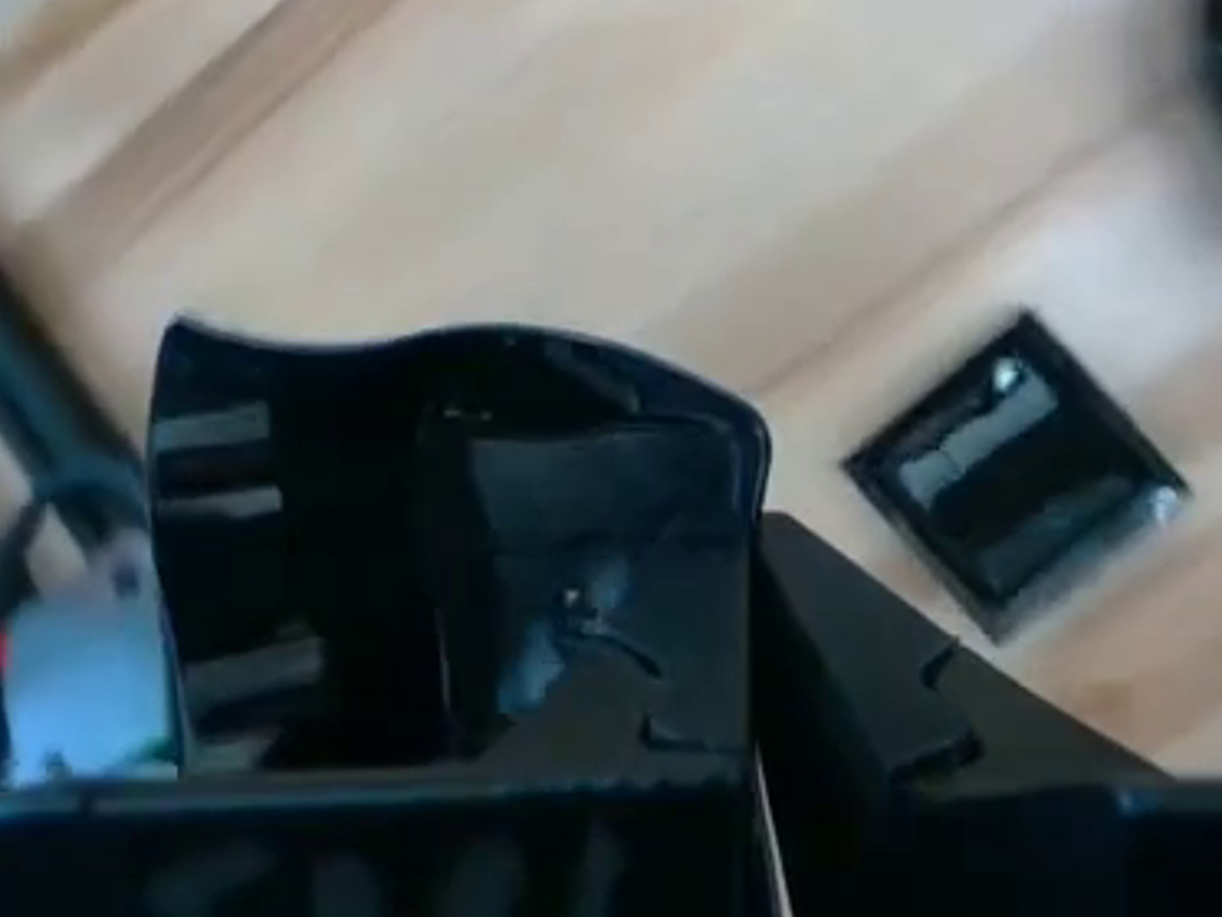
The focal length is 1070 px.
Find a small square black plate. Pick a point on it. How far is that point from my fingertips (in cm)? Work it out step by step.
Where the fingertips would meet: at (758, 554), depth ~ 11.0 cm
Small square black plate: at (1019, 474), depth ~ 27.4 cm
Ahead = object depth - fingertip depth = 27.4 - 11.0 = 16.4 cm
Right of the fingertips ~ 8.3 cm
Down from the fingertips ~ 0.8 cm
Straight-line distance = sqrt(ahead**2 + right**2 + down**2) = sqrt(16.4**2 + 8.3**2 + 0.8**2) = 18.4 cm
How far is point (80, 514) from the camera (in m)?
0.297
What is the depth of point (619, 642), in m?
0.075
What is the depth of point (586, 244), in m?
0.290
